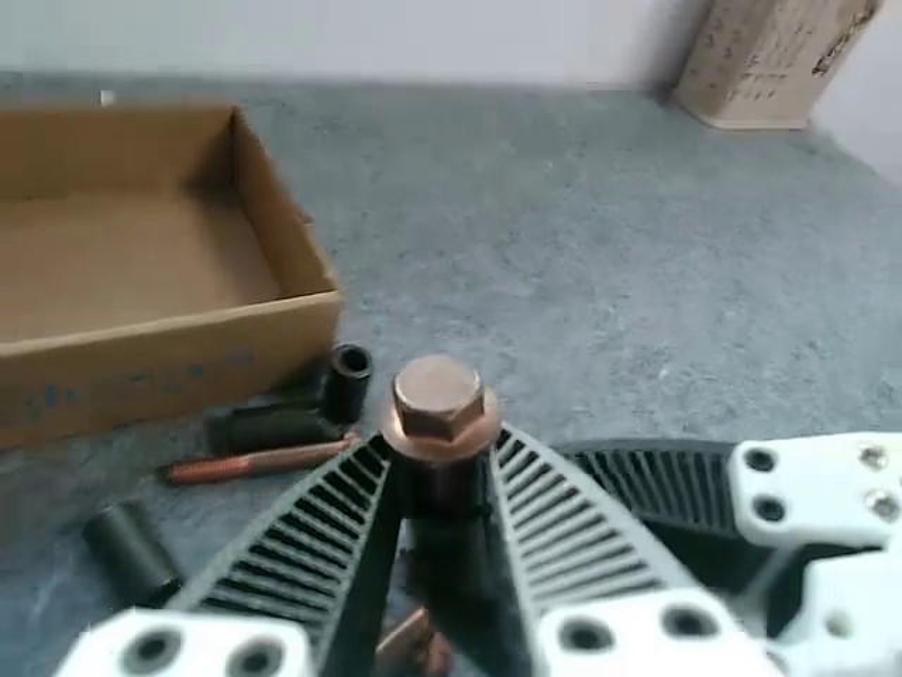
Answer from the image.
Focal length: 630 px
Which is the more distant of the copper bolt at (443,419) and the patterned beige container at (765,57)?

the patterned beige container

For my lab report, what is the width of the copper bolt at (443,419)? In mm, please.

19 mm

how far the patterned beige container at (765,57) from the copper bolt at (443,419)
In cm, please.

61.6 cm

